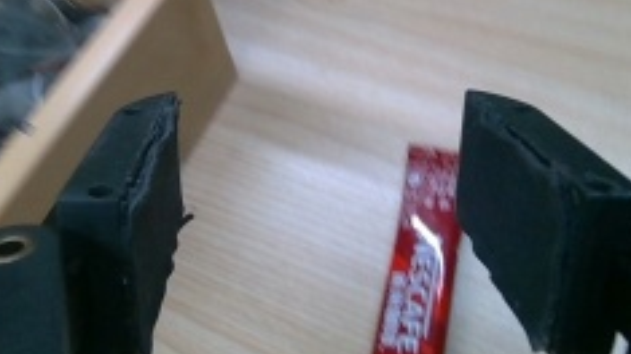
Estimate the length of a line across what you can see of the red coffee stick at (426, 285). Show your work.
Real size ≈ 2.0 cm
Edges: (387, 279), (451, 289)
Apparent size = sqrt((451 - 387)^2 + (289 - 279)^2) = 65 px
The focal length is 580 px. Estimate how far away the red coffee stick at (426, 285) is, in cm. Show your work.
Distance from the camera = focal length * real size / apparent size = 580 * 2.0 / 65 = 17.8 cm
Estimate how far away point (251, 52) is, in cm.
26.8
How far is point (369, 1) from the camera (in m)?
0.274
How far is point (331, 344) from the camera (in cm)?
19.4
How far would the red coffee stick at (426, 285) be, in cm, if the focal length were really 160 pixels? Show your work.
Distance from the camera = focal length * real size / apparent size = 160 * 2.0 / 65 = 4.9 cm
